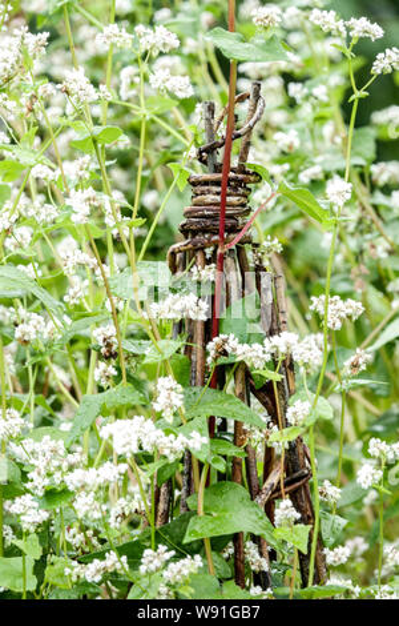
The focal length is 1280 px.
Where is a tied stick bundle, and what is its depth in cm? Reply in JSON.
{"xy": [273, 322], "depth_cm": 136.3}
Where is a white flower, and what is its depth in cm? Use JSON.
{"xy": [337, 309], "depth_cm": 133.5}
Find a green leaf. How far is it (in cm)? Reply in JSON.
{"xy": [228, 514], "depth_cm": 124.0}
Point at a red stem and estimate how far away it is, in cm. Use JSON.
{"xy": [249, 223], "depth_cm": 131.6}
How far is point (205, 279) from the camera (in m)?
1.326
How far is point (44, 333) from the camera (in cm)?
149.7
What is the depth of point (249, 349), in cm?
128.5
